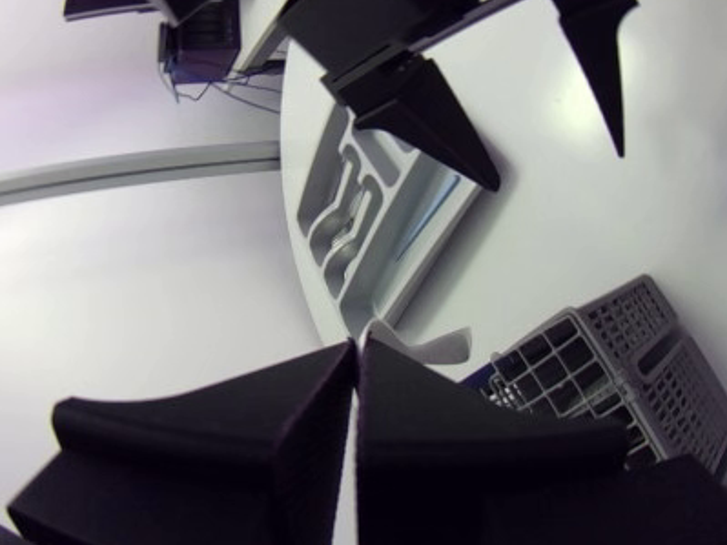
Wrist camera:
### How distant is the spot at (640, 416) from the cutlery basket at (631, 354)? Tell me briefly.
My estimate is 0.043 metres.

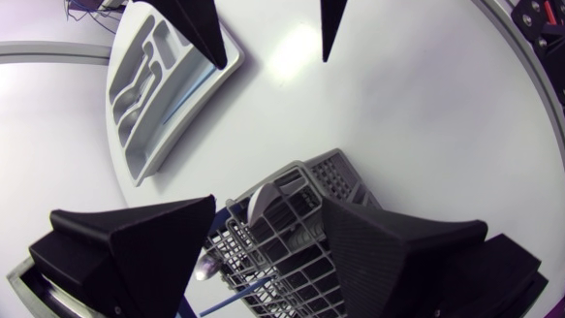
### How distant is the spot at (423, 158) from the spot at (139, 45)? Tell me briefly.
My estimate is 0.572 metres.

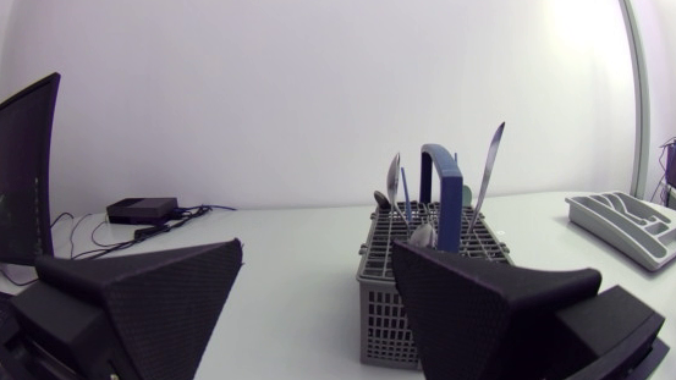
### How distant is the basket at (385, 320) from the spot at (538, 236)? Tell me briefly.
My estimate is 0.478 metres.

